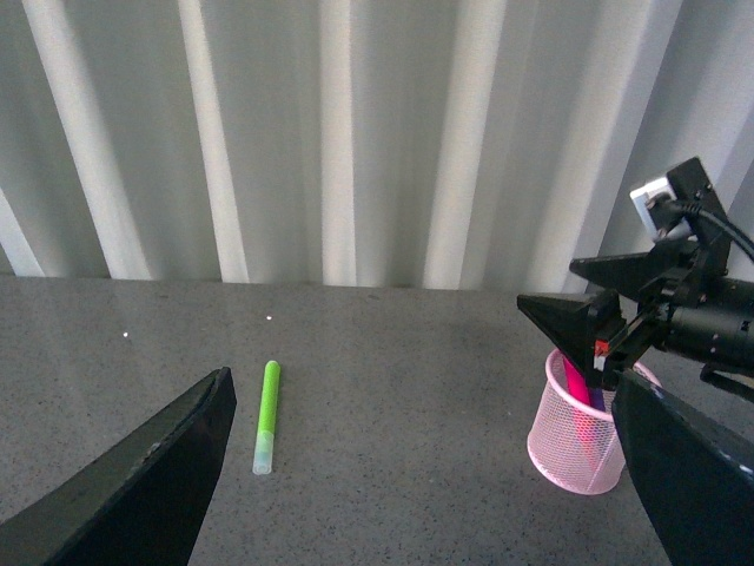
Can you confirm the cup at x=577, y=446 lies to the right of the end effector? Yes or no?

Yes.

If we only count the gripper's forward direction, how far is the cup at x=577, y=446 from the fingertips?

Around 18.2 centimeters.

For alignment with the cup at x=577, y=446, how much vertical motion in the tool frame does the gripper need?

Down: 22.4 centimeters.

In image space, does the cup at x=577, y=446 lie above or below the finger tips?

Below.

